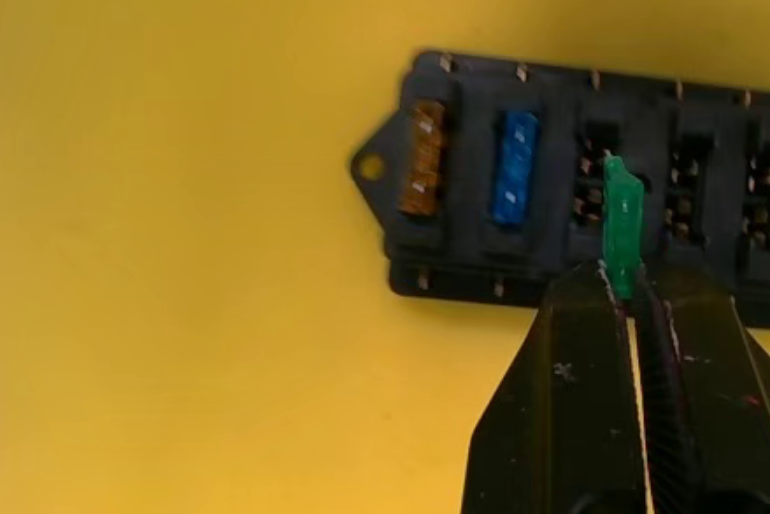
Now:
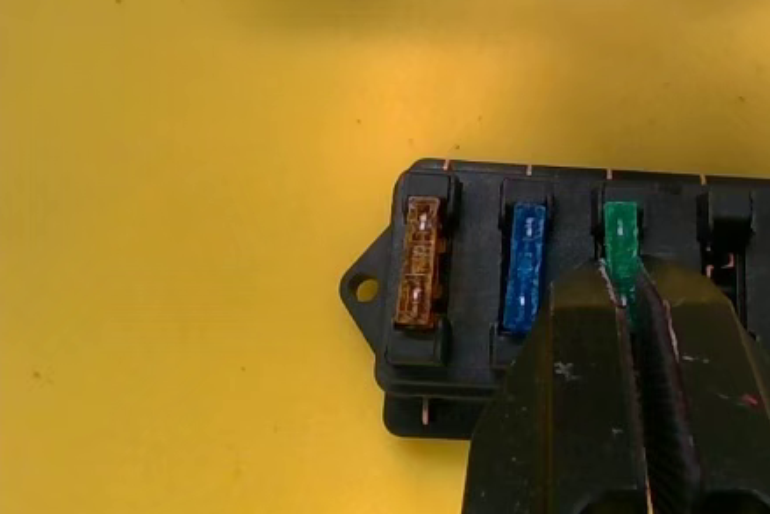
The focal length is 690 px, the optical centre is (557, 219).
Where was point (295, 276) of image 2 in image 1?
[305, 149]
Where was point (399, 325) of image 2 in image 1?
[404, 212]
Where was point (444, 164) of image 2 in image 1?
[444, 60]
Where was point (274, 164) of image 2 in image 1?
[283, 40]
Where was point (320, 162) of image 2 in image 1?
[326, 42]
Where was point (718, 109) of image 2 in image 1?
[702, 15]
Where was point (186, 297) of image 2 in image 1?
[206, 162]
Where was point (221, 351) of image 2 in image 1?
[240, 212]
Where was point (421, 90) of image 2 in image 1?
out of view
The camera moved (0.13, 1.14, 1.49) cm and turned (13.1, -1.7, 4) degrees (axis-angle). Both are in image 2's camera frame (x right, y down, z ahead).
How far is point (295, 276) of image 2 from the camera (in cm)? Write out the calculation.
Match in image 1: (305, 149)
Lens distortion: small
Corrected for the turn = (305, 149) rotated by (-13.1, 1.7, -4) degrees = (328, 324)
Parallax in y = 324 − 276 = 48 px
Pixels from centre = 324 − 219 = 105 px
Depth = (focal length × move down − pixels from centre × move ahead) ÷ parallax = (690 × 1.14 − 105 × 1.49) ÷ 48 = (786.6 − 156.45) ÷ 48 = 630.15 ÷ 48 = 13.1 cm
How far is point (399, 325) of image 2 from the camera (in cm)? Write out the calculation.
Match in image 1: (404, 212)
Lens distortion: small
Corrected for the turn = (404, 212) rotated by (-13.1, 1.7, -4) degrees = (427, 382)
Parallax in y = 382 − 325 = 57 px
Pixels from centre = 382 − 219 = 163 px
Depth = (focal length × move down − pixels from centre × move ahead) ÷ parallax = (690 × 1.14 − 163 × 1.49) ÷ 57 = (786.6 − 242.87) ÷ 57 = 543.73 ÷ 57 = 9.5 cm
